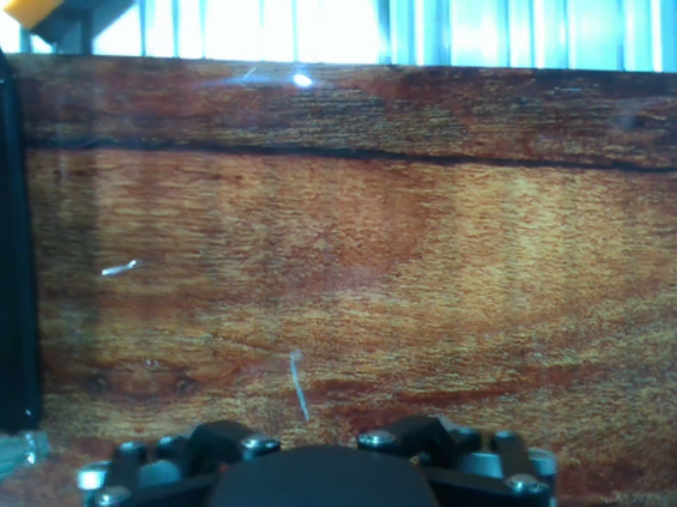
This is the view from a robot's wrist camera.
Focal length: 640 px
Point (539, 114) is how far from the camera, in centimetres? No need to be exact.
43 centimetres

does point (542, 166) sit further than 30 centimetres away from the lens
yes

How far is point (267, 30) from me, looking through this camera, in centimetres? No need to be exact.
43 centimetres

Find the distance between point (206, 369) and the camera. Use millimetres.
424 millimetres

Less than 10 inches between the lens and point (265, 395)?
no

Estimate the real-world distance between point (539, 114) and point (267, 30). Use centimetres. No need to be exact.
19 centimetres

